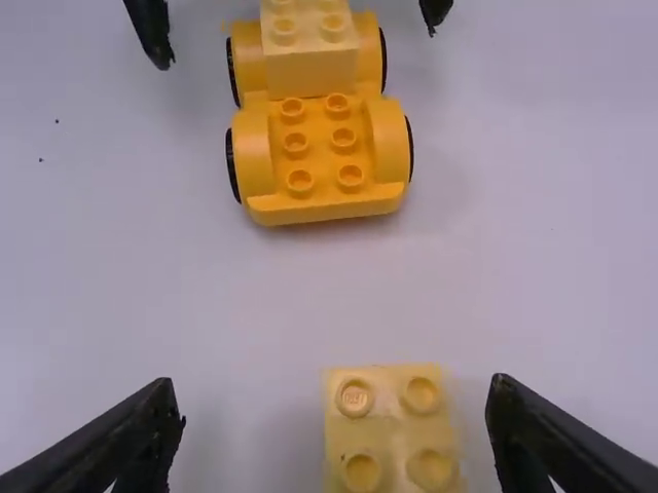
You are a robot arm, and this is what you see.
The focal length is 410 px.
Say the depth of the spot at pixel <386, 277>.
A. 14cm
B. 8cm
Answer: A. 14cm
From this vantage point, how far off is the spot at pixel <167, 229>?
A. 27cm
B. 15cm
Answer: B. 15cm
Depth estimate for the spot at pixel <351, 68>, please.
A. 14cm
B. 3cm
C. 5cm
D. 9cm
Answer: A. 14cm
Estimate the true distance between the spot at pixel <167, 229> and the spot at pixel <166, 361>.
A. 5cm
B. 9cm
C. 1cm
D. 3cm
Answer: A. 5cm
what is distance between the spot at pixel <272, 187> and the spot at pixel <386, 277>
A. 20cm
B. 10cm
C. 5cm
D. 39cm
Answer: C. 5cm
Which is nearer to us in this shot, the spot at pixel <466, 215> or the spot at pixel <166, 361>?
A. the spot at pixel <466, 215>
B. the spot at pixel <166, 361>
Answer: B. the spot at pixel <166, 361>
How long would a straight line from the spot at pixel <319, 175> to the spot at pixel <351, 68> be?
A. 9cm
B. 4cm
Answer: B. 4cm
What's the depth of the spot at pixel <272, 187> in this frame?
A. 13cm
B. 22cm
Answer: A. 13cm
